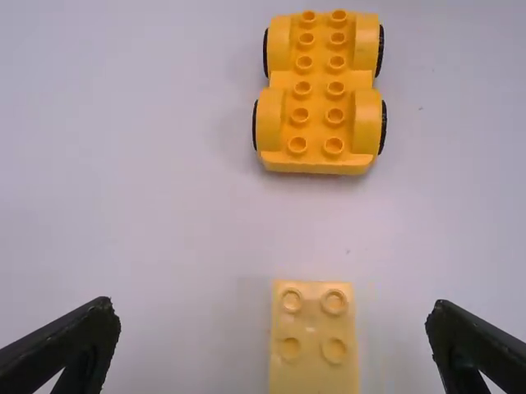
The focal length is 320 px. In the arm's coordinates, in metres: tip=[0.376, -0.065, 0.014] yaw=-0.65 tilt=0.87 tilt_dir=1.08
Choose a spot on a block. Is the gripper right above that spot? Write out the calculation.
Block: pixel (313, 336)
Spot straight below the gripper: (286, 320)
Error right in the image ≈ 0.011 m
Error up in the image ≈ -0.006 m
Image right, in the arm's axes = (cos(yaw), sin(yaw)) = (cos(-0.65), sin(-0.65)) = (0.796, -0.605)
Image up, in the arm's axes = (-sin(yaw), cos(yaw)) = (0.605, 0.796)
Move = error right × image right + error up × image up = 0.011 × (0.796, -0.605) + (-0.006) × (0.605, 0.796) = (0.005, -0.011) m
Target = tip + move = (0.376, -0.065) + (0.005, -0.011) = (0.381, -0.076) m
Distance to move = √(0.005² + (-0.011)²) = 0.012 m
Lined up (within 0.02 m)? 0.012 < 0.02, so yes
